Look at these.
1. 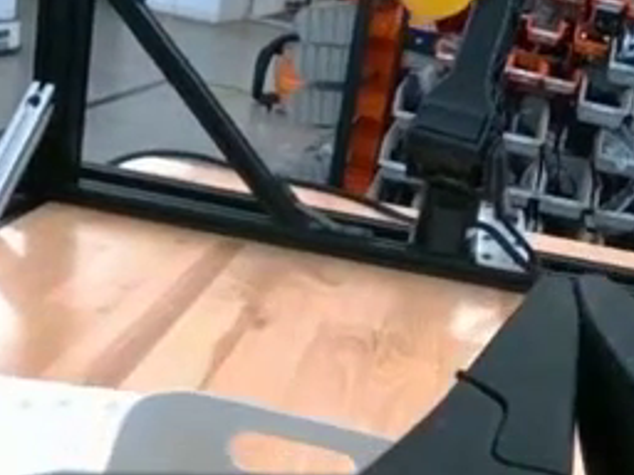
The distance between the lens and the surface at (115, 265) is 68 cm.
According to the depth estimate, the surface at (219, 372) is 54 cm from the camera.
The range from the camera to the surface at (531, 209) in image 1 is 227 cm.
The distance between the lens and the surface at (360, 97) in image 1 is 265 cm.
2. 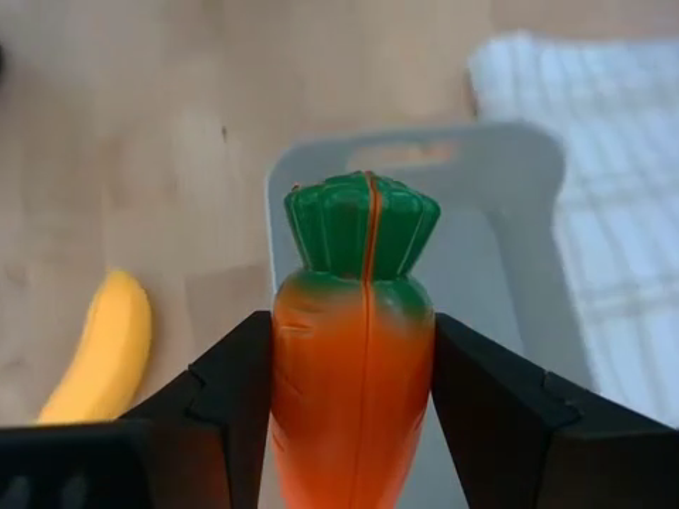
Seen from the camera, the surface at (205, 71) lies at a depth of 30 cm.
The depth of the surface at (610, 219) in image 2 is 26 cm.
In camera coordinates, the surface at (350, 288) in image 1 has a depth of 69 cm.
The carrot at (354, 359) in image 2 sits 8 cm from the camera.
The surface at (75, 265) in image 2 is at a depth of 26 cm.
